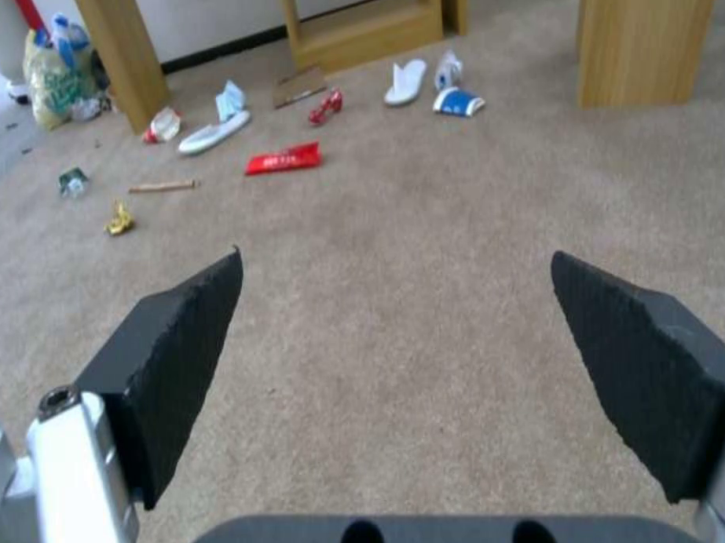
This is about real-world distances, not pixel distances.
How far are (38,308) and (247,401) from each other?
0.645 meters

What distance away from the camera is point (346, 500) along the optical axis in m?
0.482

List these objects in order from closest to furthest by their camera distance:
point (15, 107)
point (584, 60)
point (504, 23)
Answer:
point (584, 60), point (504, 23), point (15, 107)

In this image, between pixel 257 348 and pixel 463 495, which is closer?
pixel 463 495

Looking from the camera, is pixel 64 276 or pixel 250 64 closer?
pixel 64 276

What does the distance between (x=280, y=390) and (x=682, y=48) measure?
98.1 centimetres

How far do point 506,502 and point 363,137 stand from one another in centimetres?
82.5

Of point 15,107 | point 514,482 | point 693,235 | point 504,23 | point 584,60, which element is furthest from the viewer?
point 15,107

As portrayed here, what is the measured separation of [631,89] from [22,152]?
2.294 metres

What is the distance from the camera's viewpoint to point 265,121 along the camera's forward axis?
1.321 meters

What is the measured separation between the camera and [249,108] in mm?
1433

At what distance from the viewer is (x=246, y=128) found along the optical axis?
1316mm

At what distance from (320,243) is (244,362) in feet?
0.842

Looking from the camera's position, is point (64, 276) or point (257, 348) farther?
point (64, 276)

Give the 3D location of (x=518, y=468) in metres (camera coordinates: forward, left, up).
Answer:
(0.462, -0.191, -0.181)

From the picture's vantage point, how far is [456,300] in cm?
64.5

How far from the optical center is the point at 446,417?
20.54 inches

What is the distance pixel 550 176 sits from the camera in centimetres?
79.7

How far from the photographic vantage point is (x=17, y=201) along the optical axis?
1329 millimetres

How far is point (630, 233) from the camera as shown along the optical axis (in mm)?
651

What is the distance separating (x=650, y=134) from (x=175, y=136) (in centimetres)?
146.1

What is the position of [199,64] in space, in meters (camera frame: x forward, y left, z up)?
(1.991, 0.858, 0.819)

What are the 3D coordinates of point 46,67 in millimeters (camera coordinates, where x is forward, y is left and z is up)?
(1745, 1456, 708)
